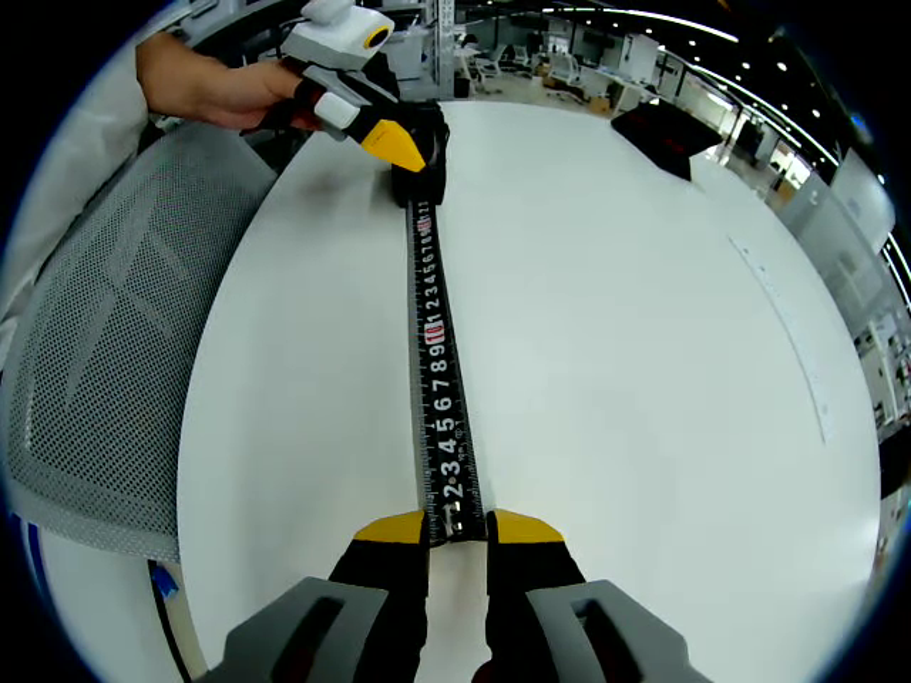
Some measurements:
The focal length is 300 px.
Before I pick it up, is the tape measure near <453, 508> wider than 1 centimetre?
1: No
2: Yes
2
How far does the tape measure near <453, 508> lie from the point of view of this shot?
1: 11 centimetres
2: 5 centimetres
1
